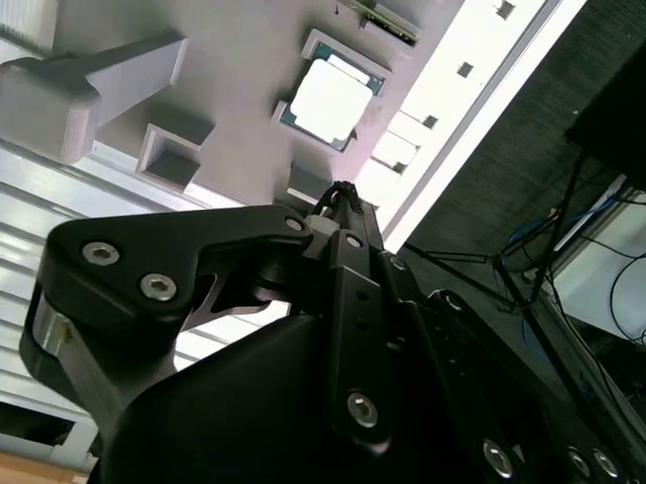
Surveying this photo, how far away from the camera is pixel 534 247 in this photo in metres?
1.25

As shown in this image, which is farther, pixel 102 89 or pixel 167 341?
pixel 102 89

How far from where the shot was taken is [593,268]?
122.1cm

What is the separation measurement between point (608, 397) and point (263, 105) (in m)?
1.12

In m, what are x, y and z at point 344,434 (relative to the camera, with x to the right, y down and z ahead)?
(0.004, 0.030, 0.061)

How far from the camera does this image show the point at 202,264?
93mm

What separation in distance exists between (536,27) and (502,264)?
104.7 cm

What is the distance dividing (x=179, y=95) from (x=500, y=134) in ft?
3.51

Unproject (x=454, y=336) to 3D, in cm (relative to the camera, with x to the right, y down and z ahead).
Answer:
(3.2, 2.4, 9.6)

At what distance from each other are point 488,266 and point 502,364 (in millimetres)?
1265

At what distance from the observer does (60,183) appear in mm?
310

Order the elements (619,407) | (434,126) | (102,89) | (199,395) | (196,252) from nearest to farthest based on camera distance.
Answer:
(199,395), (196,252), (102,89), (434,126), (619,407)

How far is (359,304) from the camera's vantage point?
9.3cm

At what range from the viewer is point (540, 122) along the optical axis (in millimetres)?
1108

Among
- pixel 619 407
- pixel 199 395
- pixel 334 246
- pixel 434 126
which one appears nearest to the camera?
pixel 199 395

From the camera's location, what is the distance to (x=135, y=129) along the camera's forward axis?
0.927ft

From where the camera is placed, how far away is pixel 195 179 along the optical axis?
0.30 meters

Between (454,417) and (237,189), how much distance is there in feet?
0.85

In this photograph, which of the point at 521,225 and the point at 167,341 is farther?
the point at 521,225

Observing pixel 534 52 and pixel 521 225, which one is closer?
pixel 534 52

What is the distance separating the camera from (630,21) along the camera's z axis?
3.185 feet

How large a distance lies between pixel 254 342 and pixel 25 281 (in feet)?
1.27

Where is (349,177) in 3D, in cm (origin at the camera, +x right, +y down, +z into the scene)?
(2.1, -4.6, 30.0)
